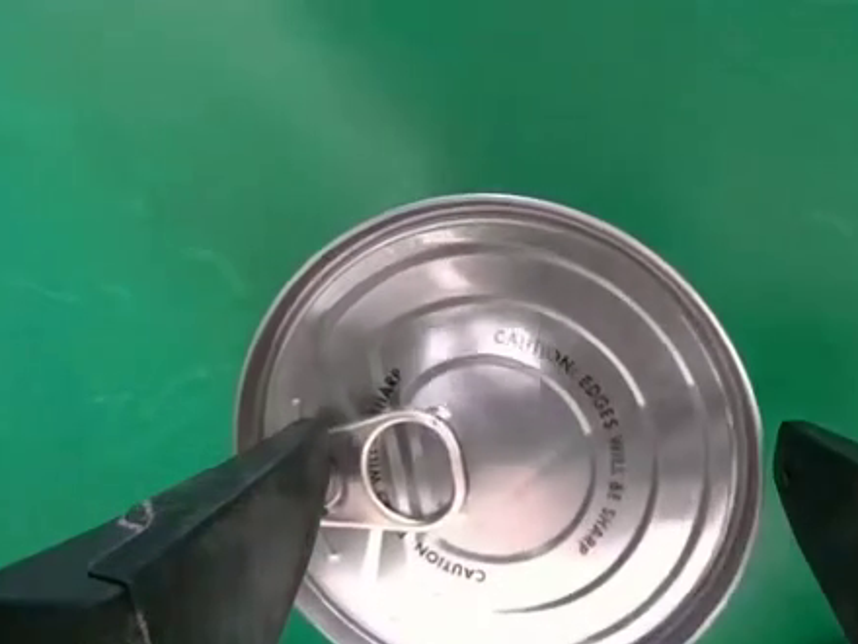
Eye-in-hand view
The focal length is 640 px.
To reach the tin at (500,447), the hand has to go left.
